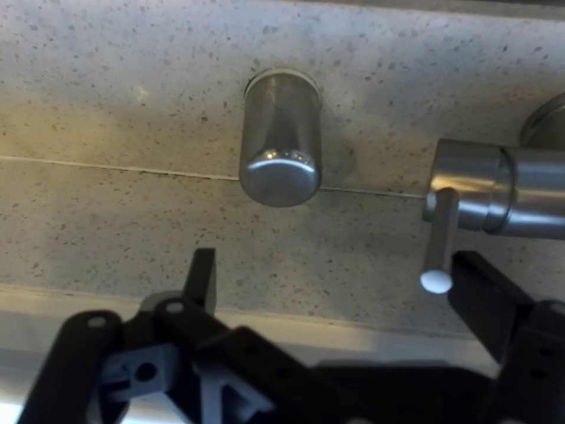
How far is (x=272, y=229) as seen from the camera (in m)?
0.28

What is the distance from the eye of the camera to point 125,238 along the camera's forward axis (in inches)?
10.54

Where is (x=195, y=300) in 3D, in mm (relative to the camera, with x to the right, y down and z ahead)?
(-25, 25, 122)

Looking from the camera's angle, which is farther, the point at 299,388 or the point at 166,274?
the point at 166,274

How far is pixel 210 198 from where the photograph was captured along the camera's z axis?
29.8 cm

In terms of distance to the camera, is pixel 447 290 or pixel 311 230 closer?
pixel 447 290

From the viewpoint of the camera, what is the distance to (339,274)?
26.5 cm

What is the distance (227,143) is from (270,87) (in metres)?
0.06

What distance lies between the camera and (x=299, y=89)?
0.786 feet

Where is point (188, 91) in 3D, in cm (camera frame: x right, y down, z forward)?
(-5.7, -7.3, 25.7)

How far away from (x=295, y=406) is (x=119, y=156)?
266mm

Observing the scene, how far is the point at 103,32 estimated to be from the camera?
0.23 metres

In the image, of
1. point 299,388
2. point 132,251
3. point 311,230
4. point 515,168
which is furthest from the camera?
point 311,230

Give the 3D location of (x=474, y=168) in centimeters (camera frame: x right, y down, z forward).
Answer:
(8.9, -2.1, 21.1)

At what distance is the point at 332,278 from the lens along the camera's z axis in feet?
0.86

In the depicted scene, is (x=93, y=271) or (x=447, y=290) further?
(x=93, y=271)

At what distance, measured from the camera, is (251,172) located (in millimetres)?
214

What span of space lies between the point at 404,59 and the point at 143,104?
15.5 cm

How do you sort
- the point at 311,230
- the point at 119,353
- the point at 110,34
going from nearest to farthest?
the point at 119,353
the point at 110,34
the point at 311,230

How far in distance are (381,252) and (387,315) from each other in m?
0.04

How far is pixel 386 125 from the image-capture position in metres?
0.27

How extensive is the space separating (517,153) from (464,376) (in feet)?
0.49

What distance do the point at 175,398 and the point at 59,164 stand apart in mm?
253
